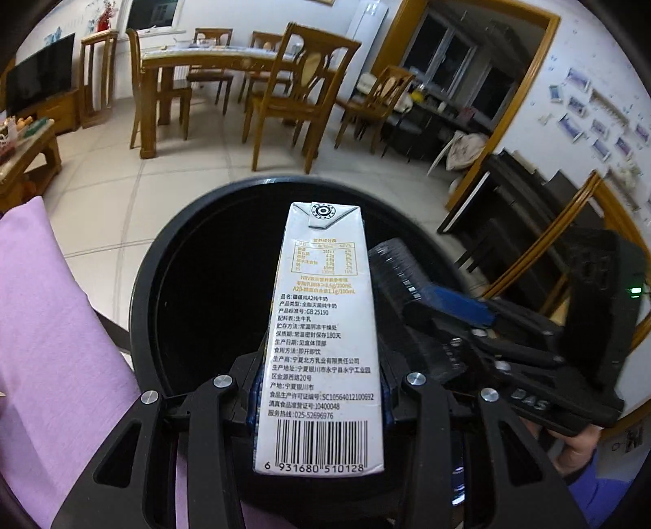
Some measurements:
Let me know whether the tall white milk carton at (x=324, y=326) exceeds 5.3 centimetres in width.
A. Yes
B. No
B. No

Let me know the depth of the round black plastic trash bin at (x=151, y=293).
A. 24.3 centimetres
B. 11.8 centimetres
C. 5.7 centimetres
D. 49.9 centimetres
B. 11.8 centimetres

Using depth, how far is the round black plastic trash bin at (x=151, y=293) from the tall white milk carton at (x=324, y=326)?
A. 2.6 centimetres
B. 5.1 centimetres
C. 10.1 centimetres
C. 10.1 centimetres

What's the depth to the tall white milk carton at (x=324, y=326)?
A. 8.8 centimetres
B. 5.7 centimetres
A. 8.8 centimetres

